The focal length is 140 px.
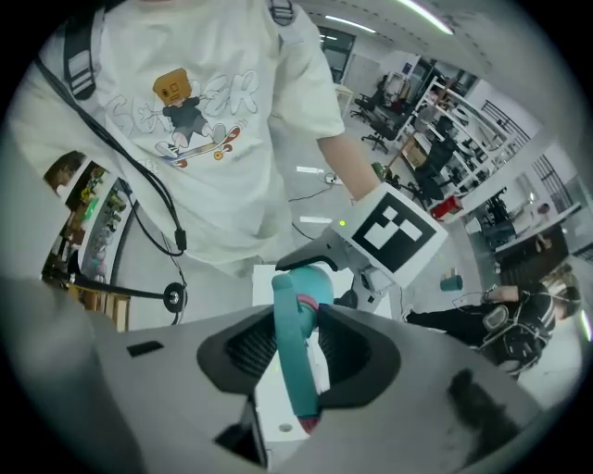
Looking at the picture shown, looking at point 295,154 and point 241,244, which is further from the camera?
point 295,154

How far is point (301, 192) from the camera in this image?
5.750ft

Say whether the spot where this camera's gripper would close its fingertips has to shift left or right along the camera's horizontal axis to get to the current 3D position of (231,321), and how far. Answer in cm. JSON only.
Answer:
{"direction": "left", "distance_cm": 3.3}

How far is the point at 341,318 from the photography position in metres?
0.078

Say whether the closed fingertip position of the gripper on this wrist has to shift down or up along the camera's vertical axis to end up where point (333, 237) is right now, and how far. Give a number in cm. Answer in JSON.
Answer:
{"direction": "up", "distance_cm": 5.4}

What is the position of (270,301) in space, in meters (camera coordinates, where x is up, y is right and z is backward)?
(-0.246, -0.117, -0.508)

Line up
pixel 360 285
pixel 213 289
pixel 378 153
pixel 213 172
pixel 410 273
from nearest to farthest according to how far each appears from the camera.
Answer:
pixel 410 273, pixel 360 285, pixel 213 172, pixel 213 289, pixel 378 153

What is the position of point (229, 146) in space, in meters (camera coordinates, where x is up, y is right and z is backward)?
(0.145, -0.112, -0.184)

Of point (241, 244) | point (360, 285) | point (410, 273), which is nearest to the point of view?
point (410, 273)

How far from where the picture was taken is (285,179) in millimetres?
1816

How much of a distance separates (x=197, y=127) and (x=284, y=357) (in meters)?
0.271

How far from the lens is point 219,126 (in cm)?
15.6

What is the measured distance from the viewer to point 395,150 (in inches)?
101.72

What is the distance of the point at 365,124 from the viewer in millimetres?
2918

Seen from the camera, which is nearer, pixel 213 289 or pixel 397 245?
pixel 397 245

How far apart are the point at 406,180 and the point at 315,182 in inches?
75.33

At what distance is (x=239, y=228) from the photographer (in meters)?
0.315

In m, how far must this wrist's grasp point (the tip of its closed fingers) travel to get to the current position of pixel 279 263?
0.091

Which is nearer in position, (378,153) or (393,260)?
(393,260)

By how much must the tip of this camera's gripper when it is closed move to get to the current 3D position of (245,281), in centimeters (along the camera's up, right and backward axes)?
(-35.0, -49.7, -109.2)

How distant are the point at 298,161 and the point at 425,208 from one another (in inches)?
93.41

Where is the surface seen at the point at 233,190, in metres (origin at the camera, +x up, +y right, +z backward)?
(0.089, -0.125, -0.237)

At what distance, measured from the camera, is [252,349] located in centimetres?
7.0

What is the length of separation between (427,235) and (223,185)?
0.283 meters

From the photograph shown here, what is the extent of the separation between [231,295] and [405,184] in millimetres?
3159

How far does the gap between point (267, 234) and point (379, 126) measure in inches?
131.56

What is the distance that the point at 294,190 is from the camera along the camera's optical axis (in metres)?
1.755
